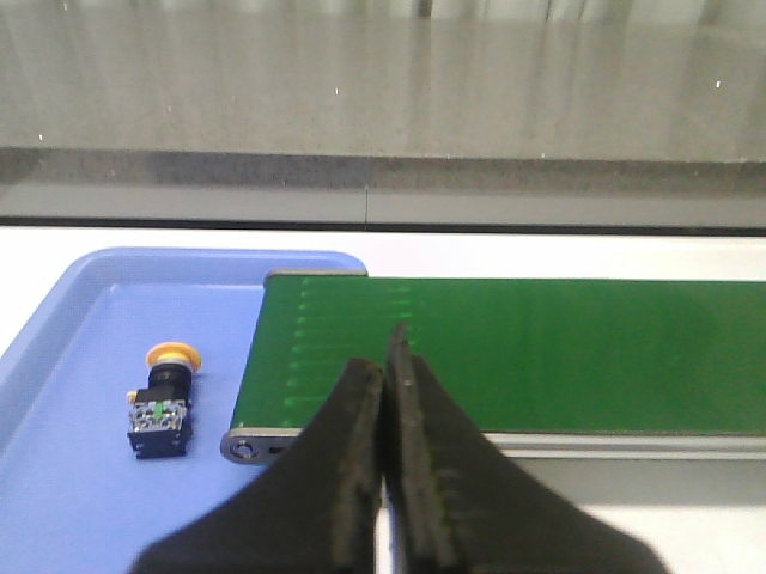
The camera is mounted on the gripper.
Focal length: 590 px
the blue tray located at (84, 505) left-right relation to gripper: Left.
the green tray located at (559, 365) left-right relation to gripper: Right.
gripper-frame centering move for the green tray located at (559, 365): Right: 0.12 m; down: 0.12 m.
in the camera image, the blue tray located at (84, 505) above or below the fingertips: Below.
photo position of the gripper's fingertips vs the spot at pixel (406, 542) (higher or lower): Higher.
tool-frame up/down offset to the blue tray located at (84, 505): Down: 0.19 m.
